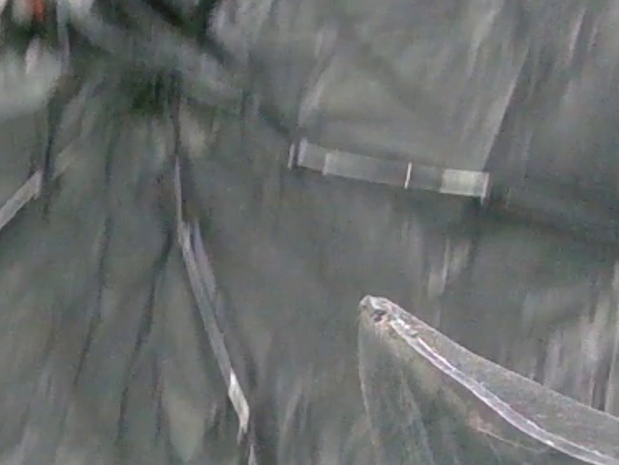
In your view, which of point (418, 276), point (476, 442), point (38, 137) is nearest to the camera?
point (476, 442)

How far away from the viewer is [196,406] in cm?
45.0

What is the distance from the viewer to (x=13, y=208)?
0.425 m

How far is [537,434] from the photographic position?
0.084 metres

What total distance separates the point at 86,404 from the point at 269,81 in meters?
0.238

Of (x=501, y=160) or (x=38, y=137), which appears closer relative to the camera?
(x=38, y=137)

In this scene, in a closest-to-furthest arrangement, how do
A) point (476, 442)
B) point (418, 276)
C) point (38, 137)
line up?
point (476, 442)
point (38, 137)
point (418, 276)

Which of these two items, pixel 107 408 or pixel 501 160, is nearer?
pixel 107 408

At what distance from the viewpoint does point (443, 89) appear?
18.70 inches

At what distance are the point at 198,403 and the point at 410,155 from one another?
206 mm

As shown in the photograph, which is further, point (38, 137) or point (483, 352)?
point (483, 352)

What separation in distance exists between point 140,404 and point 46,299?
9.0 centimetres

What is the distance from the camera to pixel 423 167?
1.546ft

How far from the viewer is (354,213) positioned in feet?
1.527

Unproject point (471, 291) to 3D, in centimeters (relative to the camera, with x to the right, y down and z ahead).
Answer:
(9.9, 3.7, 47.5)

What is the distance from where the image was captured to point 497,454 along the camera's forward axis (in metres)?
0.088

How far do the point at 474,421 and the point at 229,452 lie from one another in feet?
1.271

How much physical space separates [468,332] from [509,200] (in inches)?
3.45

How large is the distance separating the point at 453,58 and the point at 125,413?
1.015 feet

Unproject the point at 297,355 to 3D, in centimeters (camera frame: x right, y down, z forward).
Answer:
(-0.9, 7.7, 45.3)

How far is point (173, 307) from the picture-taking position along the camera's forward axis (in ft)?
1.457

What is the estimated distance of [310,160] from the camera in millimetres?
462

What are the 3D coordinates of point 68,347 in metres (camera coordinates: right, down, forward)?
(-0.152, 0.072, 0.433)
